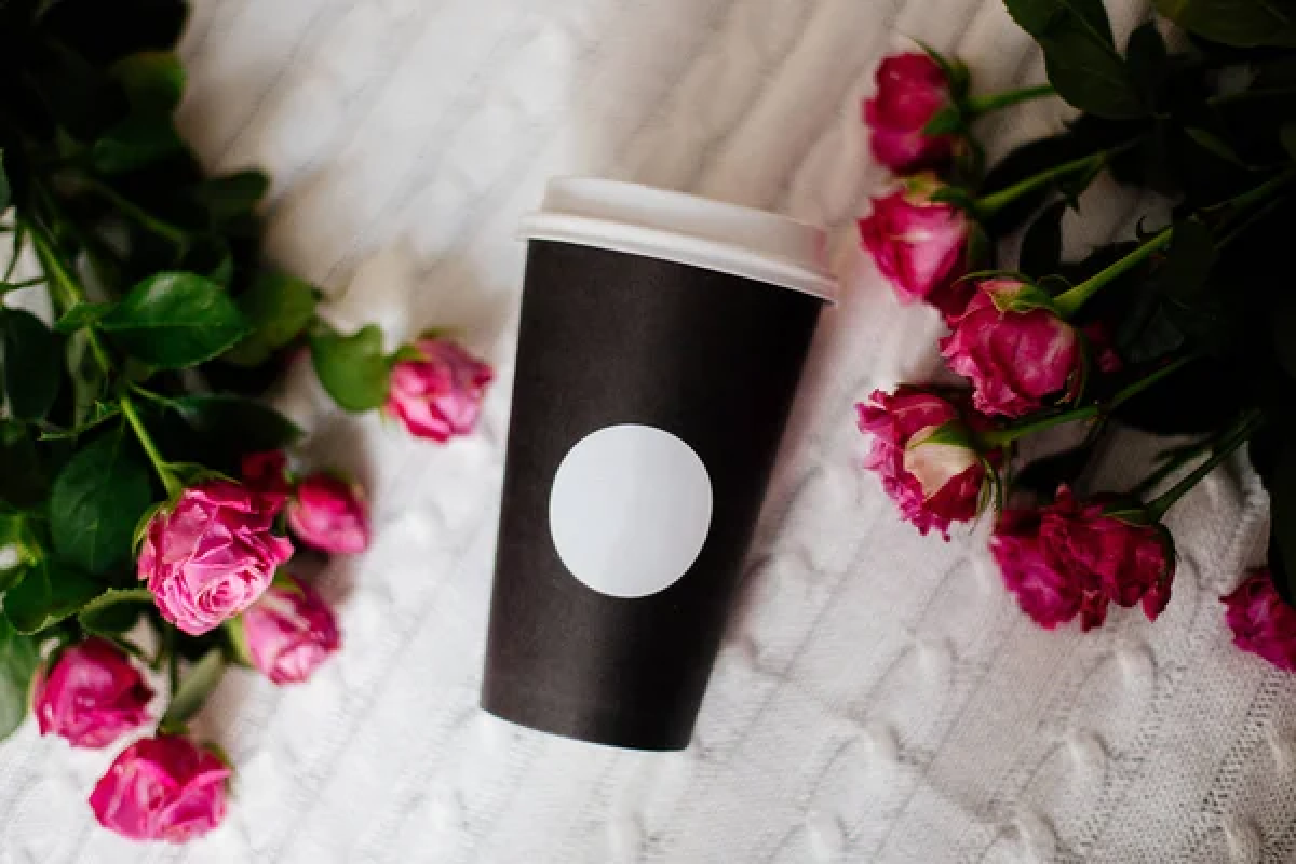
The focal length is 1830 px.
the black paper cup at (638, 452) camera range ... 500mm
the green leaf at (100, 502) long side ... 41mm
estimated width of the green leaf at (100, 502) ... 25mm
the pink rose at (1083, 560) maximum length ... 51mm
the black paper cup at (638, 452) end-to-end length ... 152mm
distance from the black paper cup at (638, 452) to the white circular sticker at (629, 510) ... 16mm
